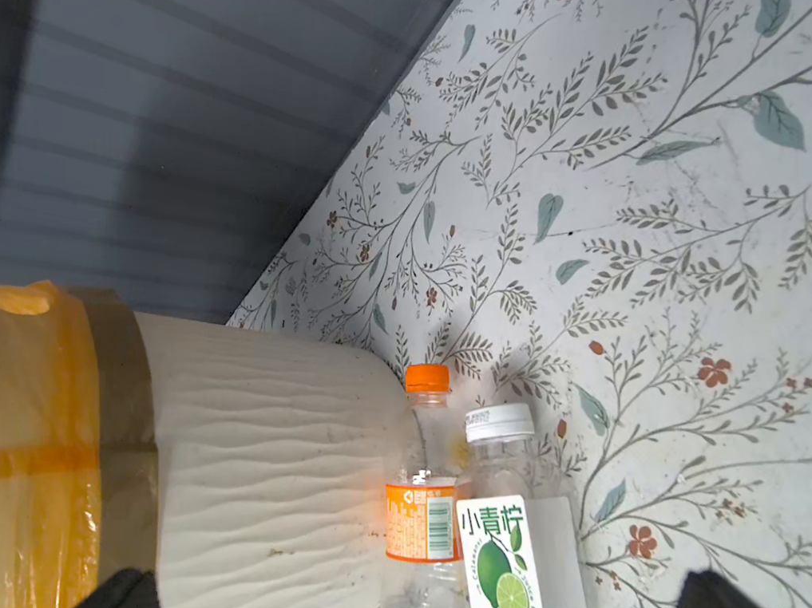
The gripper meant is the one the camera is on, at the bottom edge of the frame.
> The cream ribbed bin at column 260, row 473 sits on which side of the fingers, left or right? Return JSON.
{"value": "left"}
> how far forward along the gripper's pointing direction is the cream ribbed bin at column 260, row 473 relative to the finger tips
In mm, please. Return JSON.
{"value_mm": 177}
